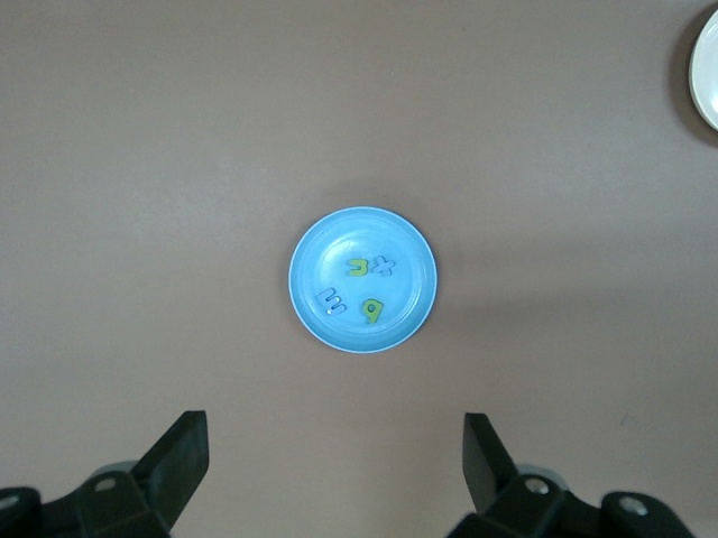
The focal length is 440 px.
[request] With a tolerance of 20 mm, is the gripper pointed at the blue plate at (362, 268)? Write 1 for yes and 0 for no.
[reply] 0
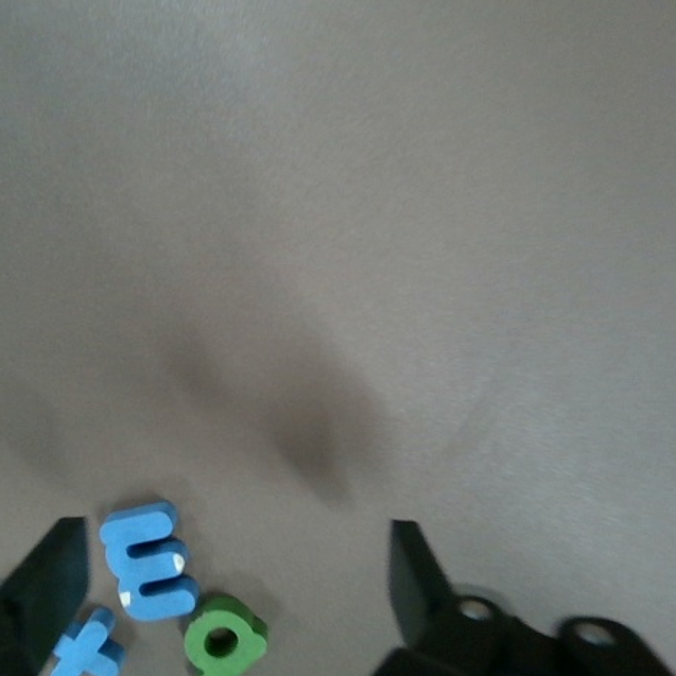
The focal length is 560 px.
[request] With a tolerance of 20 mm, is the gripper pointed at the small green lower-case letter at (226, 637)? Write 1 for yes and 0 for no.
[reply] 0
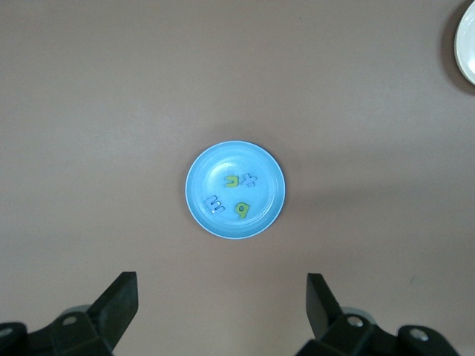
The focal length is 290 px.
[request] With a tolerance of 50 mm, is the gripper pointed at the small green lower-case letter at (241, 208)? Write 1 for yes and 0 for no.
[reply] 1
